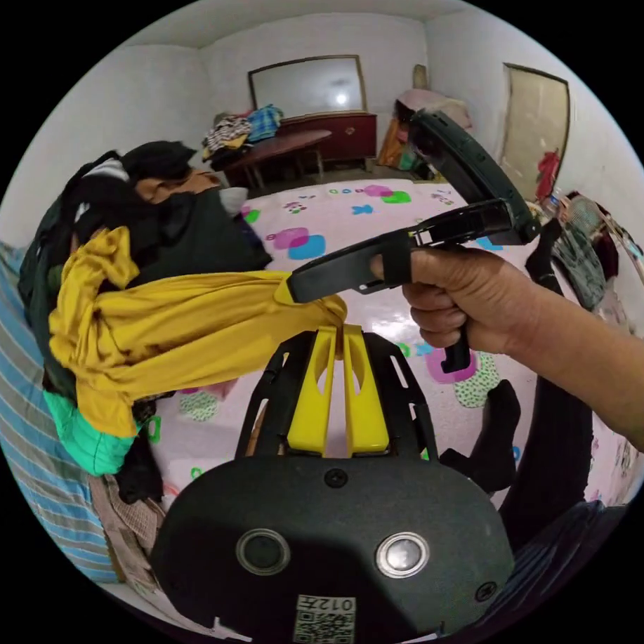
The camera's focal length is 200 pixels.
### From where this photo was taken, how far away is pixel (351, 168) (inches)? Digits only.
97.6

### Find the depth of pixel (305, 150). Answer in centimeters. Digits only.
139.7

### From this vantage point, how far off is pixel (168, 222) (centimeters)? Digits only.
26.0

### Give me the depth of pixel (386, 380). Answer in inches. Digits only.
3.3

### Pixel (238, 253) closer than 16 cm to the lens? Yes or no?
No

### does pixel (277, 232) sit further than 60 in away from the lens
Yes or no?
No

